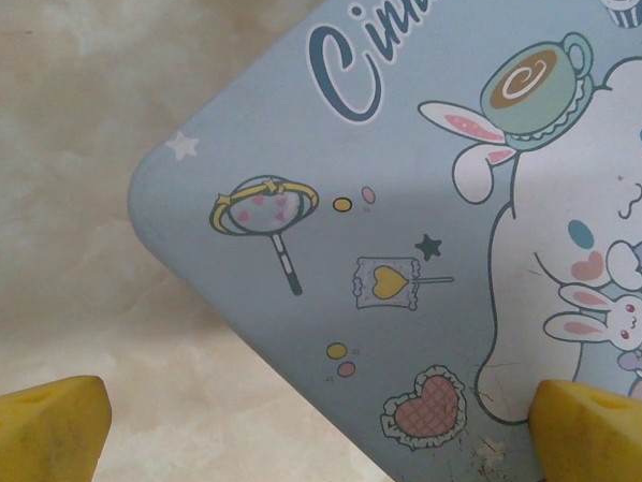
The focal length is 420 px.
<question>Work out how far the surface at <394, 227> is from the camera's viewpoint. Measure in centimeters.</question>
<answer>around 9.3 centimeters</answer>
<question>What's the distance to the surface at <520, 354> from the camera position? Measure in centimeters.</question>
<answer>around 9.5 centimeters</answer>
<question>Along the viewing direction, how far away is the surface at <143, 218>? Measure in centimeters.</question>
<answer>around 8.4 centimeters</answer>
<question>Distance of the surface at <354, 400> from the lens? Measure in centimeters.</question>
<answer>around 8.8 centimeters</answer>
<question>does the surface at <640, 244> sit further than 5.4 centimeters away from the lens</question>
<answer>yes</answer>
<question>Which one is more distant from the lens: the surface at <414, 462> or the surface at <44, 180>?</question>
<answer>the surface at <44, 180></answer>
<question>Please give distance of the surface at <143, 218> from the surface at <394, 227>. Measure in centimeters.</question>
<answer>around 5.2 centimeters</answer>
